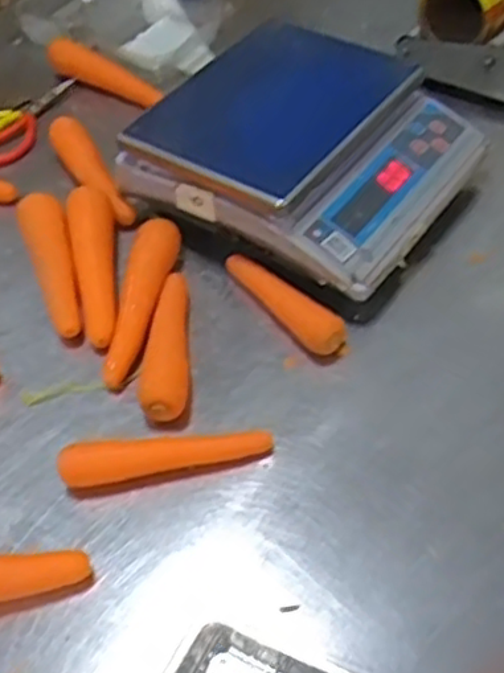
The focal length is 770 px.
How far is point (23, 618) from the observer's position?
0.574 metres

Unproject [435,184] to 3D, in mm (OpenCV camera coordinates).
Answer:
(192, -157, 837)

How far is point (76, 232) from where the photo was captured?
0.811 m

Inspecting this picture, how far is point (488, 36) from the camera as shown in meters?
0.978

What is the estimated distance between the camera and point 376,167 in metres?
0.825

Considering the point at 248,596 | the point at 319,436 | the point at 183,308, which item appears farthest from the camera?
the point at 183,308

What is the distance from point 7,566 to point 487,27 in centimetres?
82.5

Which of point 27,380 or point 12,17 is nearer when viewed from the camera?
point 27,380

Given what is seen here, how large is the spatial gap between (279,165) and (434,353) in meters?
0.283

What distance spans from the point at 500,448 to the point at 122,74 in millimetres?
693

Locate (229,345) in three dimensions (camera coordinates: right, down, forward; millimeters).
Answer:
(-22, 10, 753)

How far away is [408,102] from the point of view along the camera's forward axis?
0.885 metres

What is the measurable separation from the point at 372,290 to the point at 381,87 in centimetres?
30.7

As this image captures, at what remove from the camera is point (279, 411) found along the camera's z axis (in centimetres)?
69.8

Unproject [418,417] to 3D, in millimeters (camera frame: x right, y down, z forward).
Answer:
(149, 73, 694)

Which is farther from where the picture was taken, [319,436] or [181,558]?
[319,436]

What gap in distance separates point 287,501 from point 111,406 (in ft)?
0.633

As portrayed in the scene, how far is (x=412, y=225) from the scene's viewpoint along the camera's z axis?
79.8 cm

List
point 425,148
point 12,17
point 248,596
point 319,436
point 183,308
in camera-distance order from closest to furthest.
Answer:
1. point 248,596
2. point 319,436
3. point 183,308
4. point 425,148
5. point 12,17

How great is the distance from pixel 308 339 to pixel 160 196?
229mm

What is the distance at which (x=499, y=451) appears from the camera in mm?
674

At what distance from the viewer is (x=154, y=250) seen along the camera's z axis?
0.787 metres

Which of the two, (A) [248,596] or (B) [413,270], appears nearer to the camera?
(A) [248,596]
